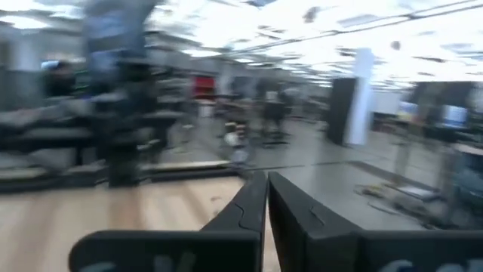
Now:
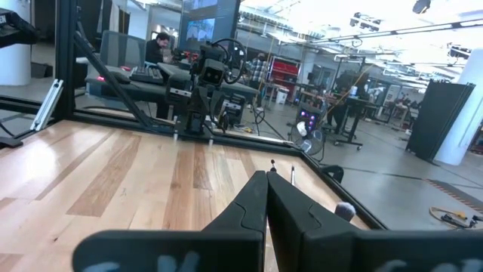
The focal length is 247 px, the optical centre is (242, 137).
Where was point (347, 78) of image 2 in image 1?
[263, 84]
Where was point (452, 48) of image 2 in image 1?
[338, 49]
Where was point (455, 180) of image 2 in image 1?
[364, 157]
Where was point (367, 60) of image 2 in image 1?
[276, 66]
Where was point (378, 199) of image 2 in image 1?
[310, 188]
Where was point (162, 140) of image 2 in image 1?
[85, 196]
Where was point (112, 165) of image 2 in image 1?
[24, 246]
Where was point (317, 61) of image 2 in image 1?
[233, 71]
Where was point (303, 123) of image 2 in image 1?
[232, 133]
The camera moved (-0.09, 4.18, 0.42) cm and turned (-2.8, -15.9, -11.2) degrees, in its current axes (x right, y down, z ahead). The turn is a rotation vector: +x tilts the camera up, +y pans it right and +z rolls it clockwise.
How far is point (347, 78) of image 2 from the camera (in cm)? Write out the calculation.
Same point in image 1: (263, 84)
Lens distortion: small
Corrected for the turn = (263, 84) rotated by (2.8, 15.9, 11.2) degrees = (348, 80)
Disparity in y = 80 - 78 = 2 px, too small to triangulate
Depth by eye ≈ 471.1 cm
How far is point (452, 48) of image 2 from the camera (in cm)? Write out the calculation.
Same point in image 1: (338, 49)
Lens distortion: small
Corrected for the turn = (338, 49) rotated by (2.8, 15.9, 11.2) degrees = (453, 50)
Disparity in y = 50 - 48 = 2 px, too small to triangulate
Depth by eye ≈ 443.5 cm
